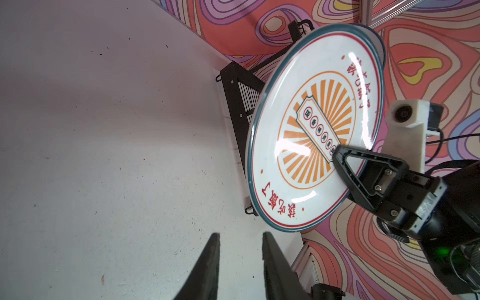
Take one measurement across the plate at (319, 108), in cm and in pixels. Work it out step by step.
Actual span: about 16.5 cm
Edges: (263, 218), (364, 32)
Span in the image = sqrt((364 - 263)^2 + (218 - 32)^2) = 212 px
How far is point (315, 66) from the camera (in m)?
0.123
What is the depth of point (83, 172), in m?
0.207
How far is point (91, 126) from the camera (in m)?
0.227
